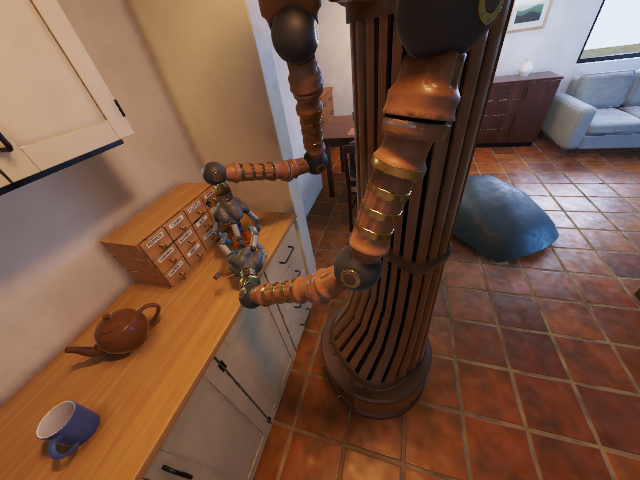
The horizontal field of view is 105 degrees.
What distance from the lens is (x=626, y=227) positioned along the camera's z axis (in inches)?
83.31

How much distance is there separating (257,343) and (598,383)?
5.890 feet

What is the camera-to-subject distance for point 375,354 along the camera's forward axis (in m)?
1.141

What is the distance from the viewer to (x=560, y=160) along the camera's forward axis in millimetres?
3124

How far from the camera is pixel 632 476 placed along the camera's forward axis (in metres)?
1.042

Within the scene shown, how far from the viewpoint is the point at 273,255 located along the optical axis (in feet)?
3.710

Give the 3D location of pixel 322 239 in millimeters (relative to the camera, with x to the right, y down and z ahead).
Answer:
(26, -5, 2534)

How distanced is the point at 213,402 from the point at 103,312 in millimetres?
577

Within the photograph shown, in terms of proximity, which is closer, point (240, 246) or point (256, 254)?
point (256, 254)

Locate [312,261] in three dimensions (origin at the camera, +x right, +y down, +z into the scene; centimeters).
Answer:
(-5.5, 15.9, 181.1)

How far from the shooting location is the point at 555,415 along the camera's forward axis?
4.026 ft

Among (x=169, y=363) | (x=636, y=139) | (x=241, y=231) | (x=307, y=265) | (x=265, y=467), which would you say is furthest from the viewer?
(x=636, y=139)

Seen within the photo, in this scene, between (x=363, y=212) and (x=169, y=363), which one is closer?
(x=363, y=212)

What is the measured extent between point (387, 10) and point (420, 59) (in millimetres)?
270

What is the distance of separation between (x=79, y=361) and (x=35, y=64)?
857 mm

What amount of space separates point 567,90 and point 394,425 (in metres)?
4.593

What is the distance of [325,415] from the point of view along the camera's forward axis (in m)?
1.355

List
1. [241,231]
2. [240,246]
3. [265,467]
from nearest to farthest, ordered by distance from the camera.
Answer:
[240,246], [241,231], [265,467]

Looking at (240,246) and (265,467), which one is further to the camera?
(265,467)

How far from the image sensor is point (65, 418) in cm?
64.1

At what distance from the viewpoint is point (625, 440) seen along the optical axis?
1128 millimetres

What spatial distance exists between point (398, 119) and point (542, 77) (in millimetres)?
4166

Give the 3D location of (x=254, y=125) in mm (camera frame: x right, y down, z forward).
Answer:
(-309, -539, 1157)
